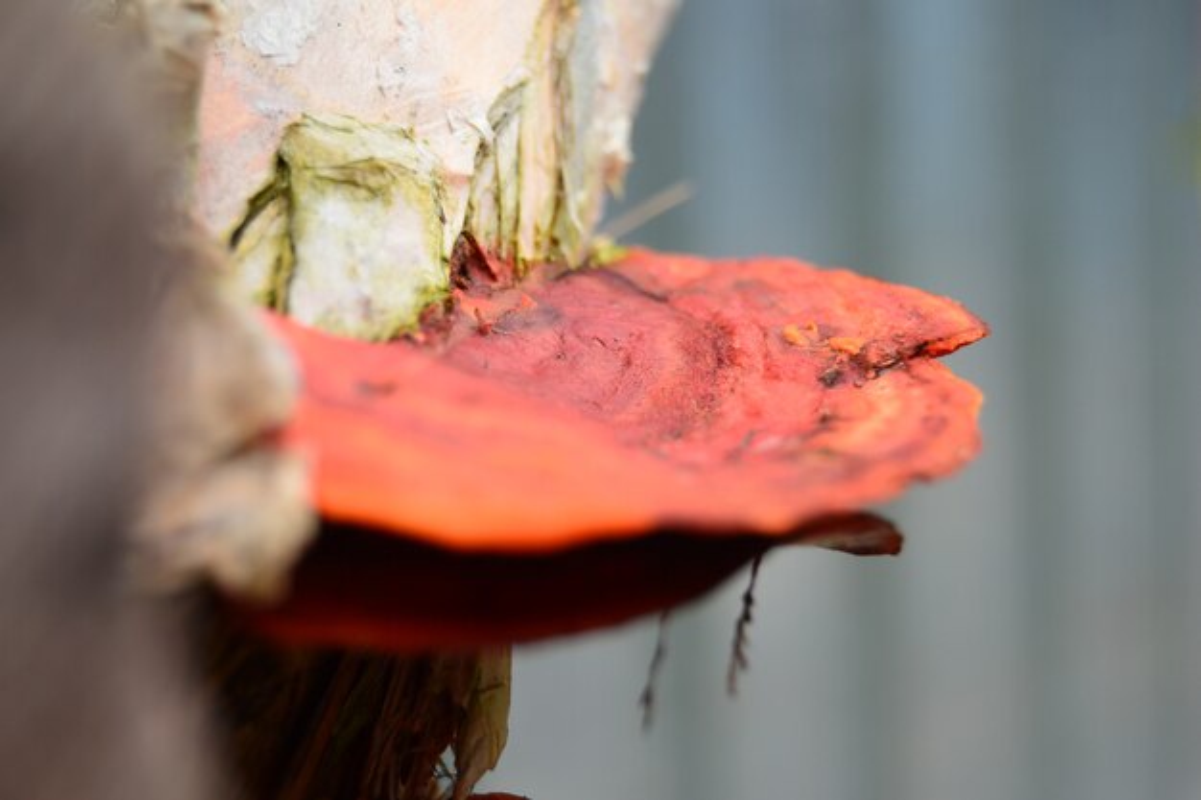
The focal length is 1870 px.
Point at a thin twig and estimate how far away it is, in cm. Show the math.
Location: (741, 634)
Edge pixels: (730, 695), (760, 555)
Size in the image = √((760 - 730)² + (695 - 555)²) = 143 px
True size ≈ 1.5 cm
Depth = focal length × true size / size in the image = 1870 × 1.5 / 143 = 19.6 cm
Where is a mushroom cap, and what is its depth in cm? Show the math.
Location: (616, 436)
Edge pixels: (317, 499), (985, 332)
Size in the image = √((985 - 317)² + (499 - 332)²) = 689 px
True size ≈ 6.2 cm
Depth = focal length × true size / size in the image = 1870 × 6.2 / 689 = 16.8 cm
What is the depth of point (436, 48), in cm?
21.3
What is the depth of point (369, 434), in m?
0.149
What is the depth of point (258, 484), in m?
0.145
